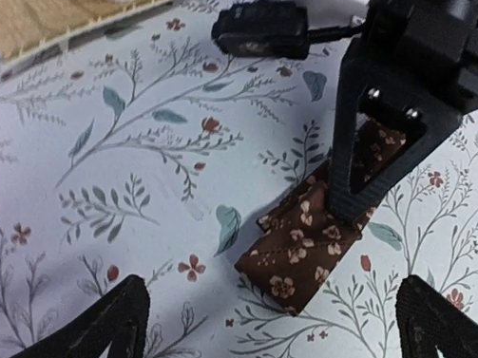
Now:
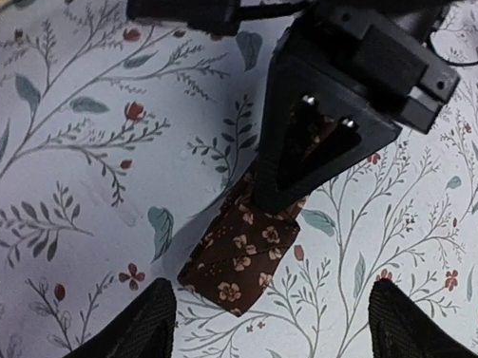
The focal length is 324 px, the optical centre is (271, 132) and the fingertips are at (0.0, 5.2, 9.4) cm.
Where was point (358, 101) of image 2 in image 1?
[419, 89]
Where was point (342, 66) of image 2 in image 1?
[400, 59]
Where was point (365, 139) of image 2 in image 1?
[430, 128]
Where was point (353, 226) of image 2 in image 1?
[420, 243]
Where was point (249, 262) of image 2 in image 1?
[305, 255]
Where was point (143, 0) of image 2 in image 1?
[227, 21]
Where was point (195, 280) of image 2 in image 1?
[248, 268]
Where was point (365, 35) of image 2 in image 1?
[412, 13]
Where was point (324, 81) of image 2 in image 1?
[386, 74]
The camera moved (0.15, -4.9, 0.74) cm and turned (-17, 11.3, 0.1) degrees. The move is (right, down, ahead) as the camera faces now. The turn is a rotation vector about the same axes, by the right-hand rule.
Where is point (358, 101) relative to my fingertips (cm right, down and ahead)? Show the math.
Same point in image 1: (419, 89)
Lens distortion: large, but it mostly cancels out here
With the camera's turn undone = (419, 89) rotated by (17, -11.3, -0.1) degrees = (356, -10)
Disparity in y = -10 - 101 = -111 px
Pixels from centre = -10 - 132 = -142 px
Depth = (focal length · move down - pixels from centre · move ahead) / disparity = (324 · (-4.9) - (-142) · 0.74) / (-111) = (-1587.6 - (-105.08)) / (-111) = -1482.52 / (-111) = 13.4 cm
Right of the camera = (x - centre x) · depth / focal length = (358 - 271) · 13.4 / 324 = 3.6 cm
Down from the camera = (y - centre y) · depth / focal length = (101 - 132) · 13.4 / 324 = -1.3 cm
Offset = (right, down, depth) - fingertips = (3.6, -1.3, 13.4) - (0.0, 5.2, 9.4) = (3.6, -6.5, 4.0) cm
Between the fingers? no
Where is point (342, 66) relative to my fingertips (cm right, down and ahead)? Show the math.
Same point in image 1: (400, 59)
Lens distortion: large, but it mostly cancels out here
With the camera's turn undone = (400, 59) rotated by (17, -11.3, -0.1) degrees = (340, -45)
Disparity in y = -45 - 66 = -111 px
Pixels from centre = -45 - 132 = -177 px
Depth = (focal length · move down - pixels from centre · move ahead) / disparity = (324 · (-4.9) - (-177) · 0.74) / (-111) = (-1587.6 - (-130.98)) / (-111) = -1456.62 / (-111) = 13.1 cm
Right of the camera = (x - centre x) · depth / focal length = (342 - 271) · 13.1 / 324 = 2.9 cm
Down from the camera = (y - centre y) · depth / focal length = (66 - 132) · 13.1 / 324 = -2.7 cm
Offset = (right, down, depth) - fingertips = (2.9, -2.7, 13.1) - (0.0, 5.2, 9.4) = (2.9, -7.9, 3.7) cm
Between the fingers? no
